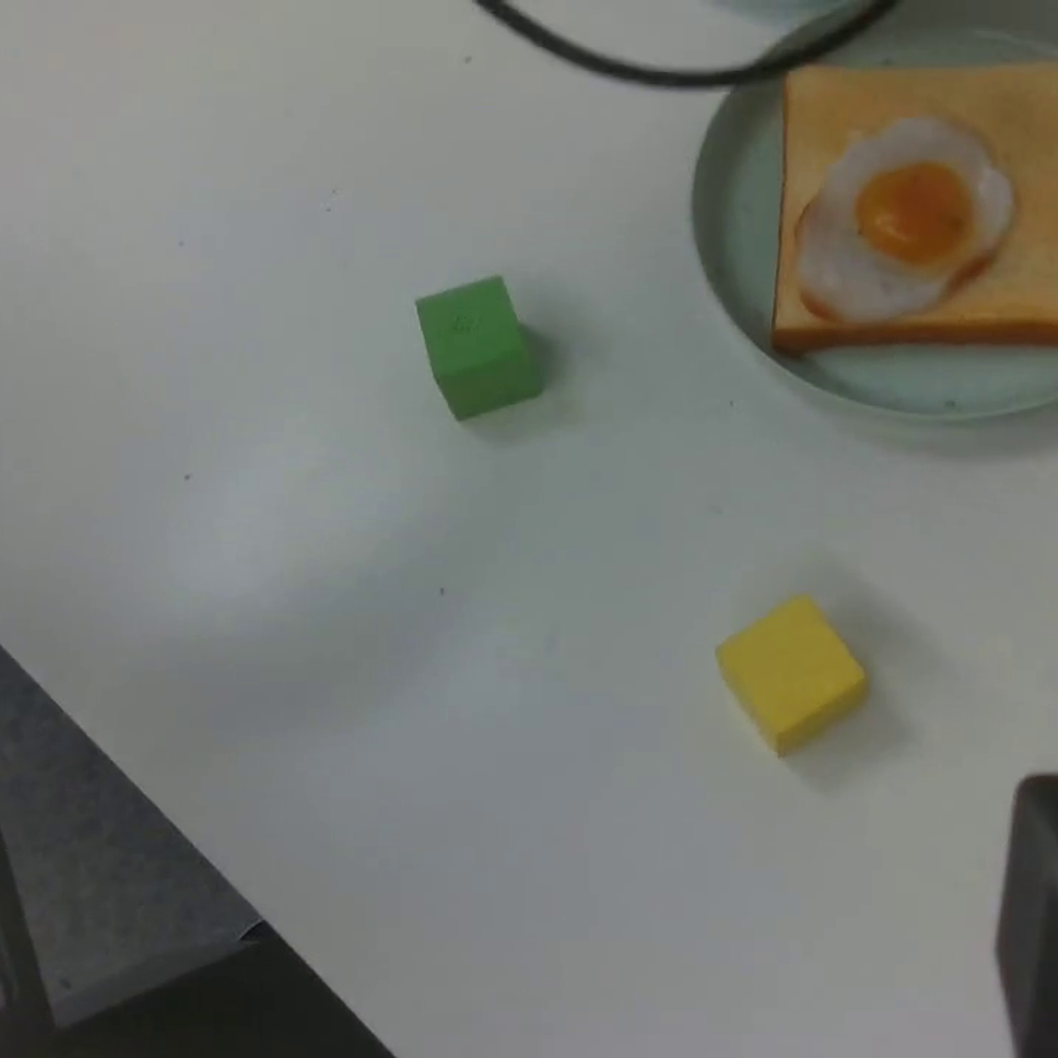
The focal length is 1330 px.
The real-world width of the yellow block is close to 0.037 m.
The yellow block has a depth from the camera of 0.423 m.
